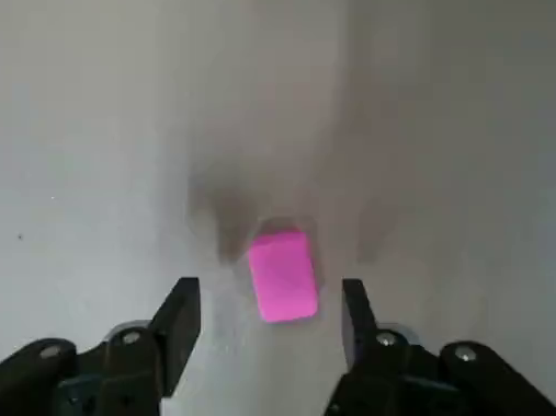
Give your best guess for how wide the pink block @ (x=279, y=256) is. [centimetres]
Approximately 2.4 centimetres.

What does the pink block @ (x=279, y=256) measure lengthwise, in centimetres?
Approximately 3.5 centimetres.

